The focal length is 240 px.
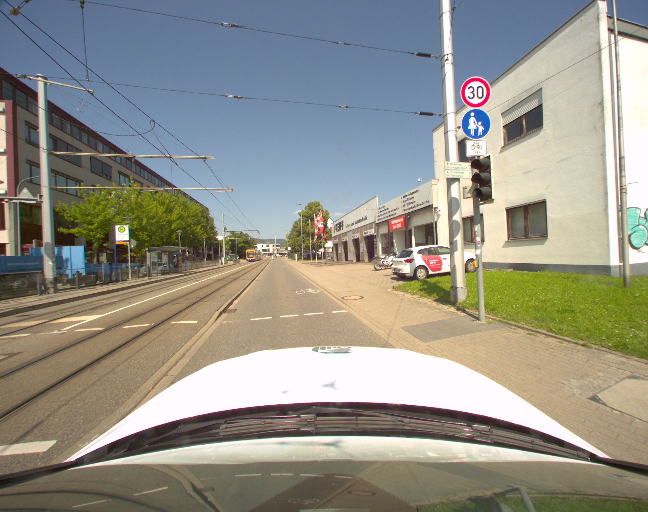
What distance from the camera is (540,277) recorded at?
742 cm

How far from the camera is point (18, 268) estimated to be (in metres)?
10.7

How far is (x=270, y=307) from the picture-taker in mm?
7279

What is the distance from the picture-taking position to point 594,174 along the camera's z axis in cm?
791

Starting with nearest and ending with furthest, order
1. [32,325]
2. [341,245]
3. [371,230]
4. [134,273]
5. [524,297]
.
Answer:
1. [524,297]
2. [32,325]
3. [134,273]
4. [371,230]
5. [341,245]

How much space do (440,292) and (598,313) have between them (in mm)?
3219

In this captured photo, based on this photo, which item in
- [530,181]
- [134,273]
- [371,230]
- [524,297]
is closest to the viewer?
[524,297]

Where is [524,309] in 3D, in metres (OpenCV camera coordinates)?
(3.87, 1.08, 4.80)

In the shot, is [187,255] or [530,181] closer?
[530,181]

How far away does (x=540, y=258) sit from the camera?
963 centimetres

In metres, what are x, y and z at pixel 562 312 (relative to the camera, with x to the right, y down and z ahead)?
(4.29, 1.05, 4.44)

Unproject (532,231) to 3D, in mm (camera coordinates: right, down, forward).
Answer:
(8604, -977, 10225)

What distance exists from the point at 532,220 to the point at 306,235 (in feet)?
135

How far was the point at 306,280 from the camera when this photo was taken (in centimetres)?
1412

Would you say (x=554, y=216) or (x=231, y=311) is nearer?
(x=231, y=311)

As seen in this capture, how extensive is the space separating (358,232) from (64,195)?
105 ft

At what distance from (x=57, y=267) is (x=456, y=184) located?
1656 centimetres

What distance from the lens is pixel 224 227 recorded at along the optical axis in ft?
157

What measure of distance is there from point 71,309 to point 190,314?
4.80 m

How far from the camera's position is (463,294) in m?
6.19

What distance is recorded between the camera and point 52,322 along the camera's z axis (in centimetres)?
615

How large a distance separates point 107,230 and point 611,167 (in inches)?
1236

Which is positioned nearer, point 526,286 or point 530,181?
point 526,286
